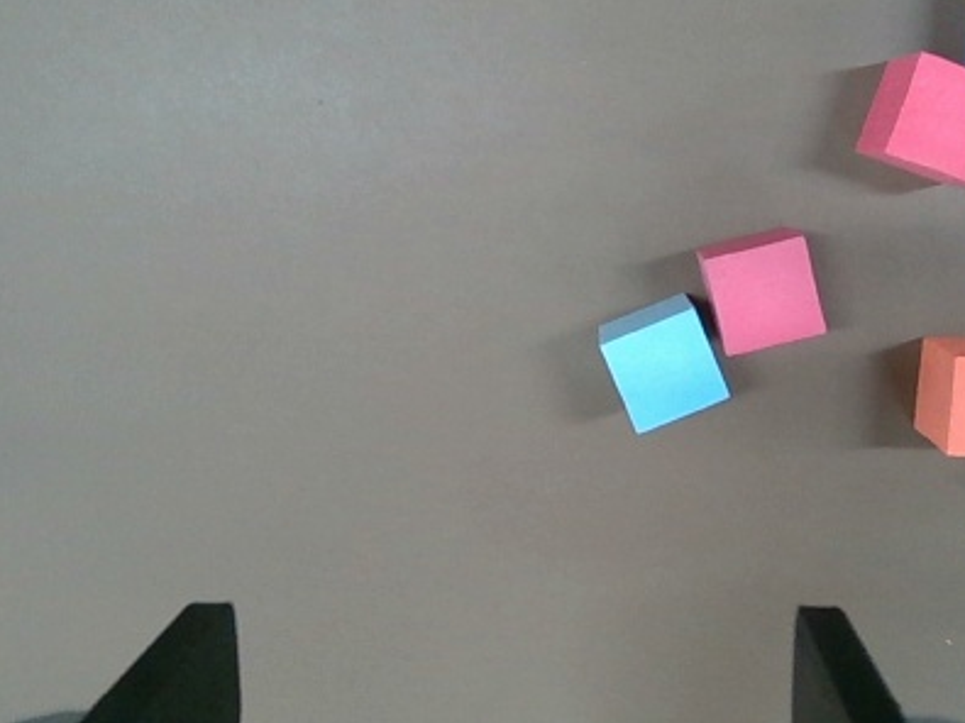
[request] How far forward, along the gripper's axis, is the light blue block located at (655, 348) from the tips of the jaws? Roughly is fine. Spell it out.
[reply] sixteen inches
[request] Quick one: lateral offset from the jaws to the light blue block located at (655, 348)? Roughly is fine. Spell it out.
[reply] two inches to the right
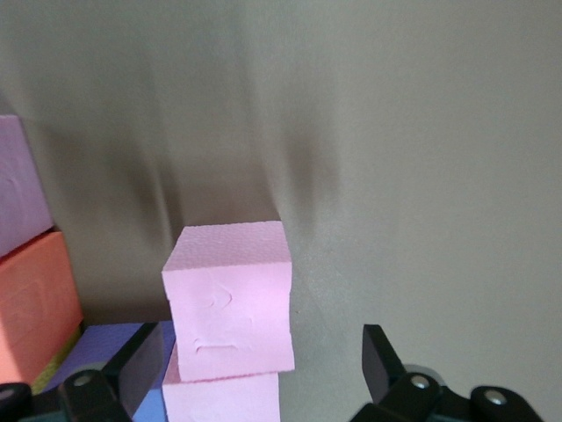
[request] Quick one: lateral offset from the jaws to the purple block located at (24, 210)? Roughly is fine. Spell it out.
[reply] five inches to the left
